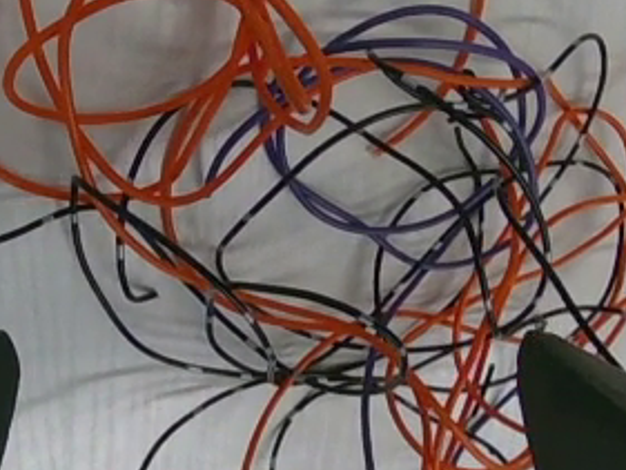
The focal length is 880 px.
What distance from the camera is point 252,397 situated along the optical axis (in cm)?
21.4

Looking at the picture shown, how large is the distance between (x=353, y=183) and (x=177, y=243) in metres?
0.045

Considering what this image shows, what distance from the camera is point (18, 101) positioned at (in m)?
0.157

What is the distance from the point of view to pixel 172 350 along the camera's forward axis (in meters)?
0.197

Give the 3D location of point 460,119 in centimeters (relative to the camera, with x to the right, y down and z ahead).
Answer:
(3.2, -2.6, 19.8)

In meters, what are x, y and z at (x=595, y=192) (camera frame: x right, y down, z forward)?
(0.075, -0.011, 0.239)

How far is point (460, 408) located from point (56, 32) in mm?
150

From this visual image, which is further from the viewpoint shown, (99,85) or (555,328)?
(555,328)

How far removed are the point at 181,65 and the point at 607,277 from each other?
14.8cm

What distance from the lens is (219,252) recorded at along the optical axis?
0.191 m

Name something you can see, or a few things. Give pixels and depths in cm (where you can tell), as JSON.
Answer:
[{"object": "knot", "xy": [379, 226], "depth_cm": 20.4}, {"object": "purple wire", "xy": [415, 43]}]

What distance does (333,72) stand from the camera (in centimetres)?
18.0

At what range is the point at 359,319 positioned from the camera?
0.697ft

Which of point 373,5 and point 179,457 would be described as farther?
point 179,457

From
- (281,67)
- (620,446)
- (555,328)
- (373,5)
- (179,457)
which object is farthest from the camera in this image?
(555,328)

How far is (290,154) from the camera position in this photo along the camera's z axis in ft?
0.622

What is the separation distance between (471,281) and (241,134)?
0.077 metres

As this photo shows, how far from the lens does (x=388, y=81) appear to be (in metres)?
0.194
